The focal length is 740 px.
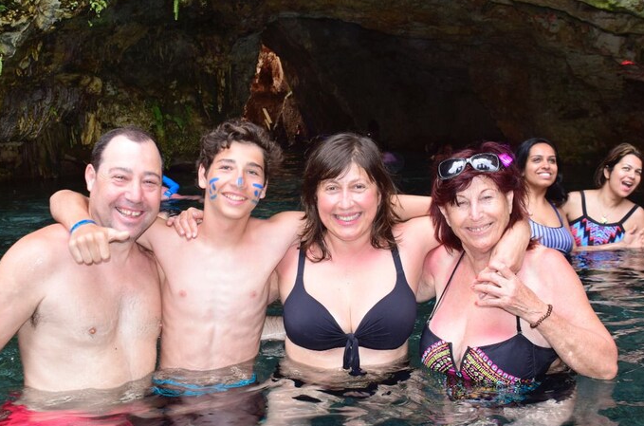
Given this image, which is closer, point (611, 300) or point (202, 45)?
point (611, 300)

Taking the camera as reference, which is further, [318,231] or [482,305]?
[318,231]

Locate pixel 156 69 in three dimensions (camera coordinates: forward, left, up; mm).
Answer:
(15301, 3435, 2980)

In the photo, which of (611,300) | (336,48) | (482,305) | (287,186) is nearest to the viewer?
(482,305)

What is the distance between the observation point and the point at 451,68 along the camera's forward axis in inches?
841

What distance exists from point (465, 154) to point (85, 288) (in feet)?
6.75

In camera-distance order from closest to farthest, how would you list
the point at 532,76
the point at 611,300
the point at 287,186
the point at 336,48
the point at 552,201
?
the point at 611,300 → the point at 552,201 → the point at 287,186 → the point at 532,76 → the point at 336,48

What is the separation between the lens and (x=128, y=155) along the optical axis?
3749 millimetres

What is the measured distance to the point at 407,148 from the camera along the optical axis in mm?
23840

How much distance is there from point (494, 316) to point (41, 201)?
9.88 meters

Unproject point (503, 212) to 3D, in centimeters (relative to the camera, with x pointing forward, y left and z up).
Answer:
(380, -93, 0)

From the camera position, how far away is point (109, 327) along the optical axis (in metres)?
3.75

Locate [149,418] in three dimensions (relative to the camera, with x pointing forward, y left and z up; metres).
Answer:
(3.78, 0.89, -1.06)

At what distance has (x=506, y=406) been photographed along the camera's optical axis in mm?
3840

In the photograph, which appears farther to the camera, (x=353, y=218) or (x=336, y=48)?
(x=336, y=48)

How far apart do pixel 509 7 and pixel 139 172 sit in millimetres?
11708

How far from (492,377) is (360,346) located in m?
0.74

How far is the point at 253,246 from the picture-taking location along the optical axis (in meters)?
4.30

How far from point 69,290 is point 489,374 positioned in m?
2.19

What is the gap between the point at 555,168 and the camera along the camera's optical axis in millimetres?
7921

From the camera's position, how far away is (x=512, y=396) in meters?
3.88

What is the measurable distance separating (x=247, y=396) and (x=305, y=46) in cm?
1855

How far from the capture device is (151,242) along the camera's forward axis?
423cm
